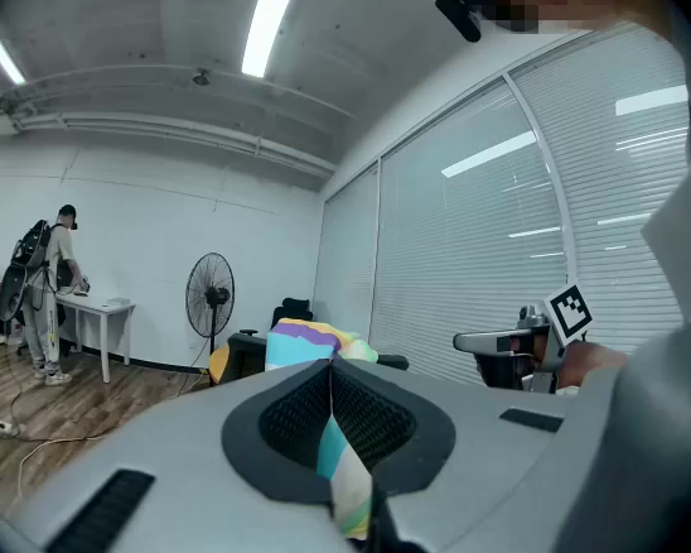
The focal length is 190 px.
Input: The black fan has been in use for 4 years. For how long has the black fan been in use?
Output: 4 years.
Input: Estimate the camera's range to the spot at (247, 283). Use cm. Leave out the unit.
Output: 210
Input: What depth would a depth sensor at the camera report for the standing fan at (211, 294) (cm)? Leave out the unit.
Output: 147
Input: Which is the more faraway one, the spot at (222, 230) or the spot at (454, 261)?
Output: spot at (222, 230)
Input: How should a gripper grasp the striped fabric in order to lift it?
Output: Pinch a fold firmly and lift gently.
Input: The spot at (487, 267) — depth (cm)? Leave out the unit.
Output: 74
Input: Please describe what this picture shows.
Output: A gripper holds a multicoloured striped cloth in a white-walled room with large blinds-covered windows, a black fan, and a person wearing a backpack beside a white table.
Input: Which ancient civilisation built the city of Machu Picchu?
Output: Machu Picchu was built by the Inca civilisation.
